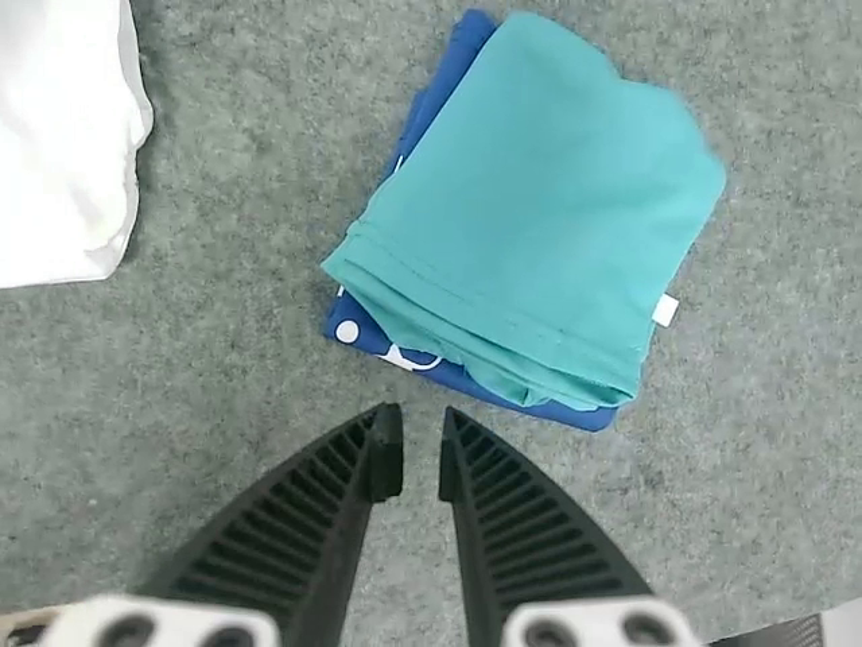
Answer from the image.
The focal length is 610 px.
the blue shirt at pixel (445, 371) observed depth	11 in
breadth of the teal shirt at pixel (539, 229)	6 in
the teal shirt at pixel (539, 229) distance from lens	11 in
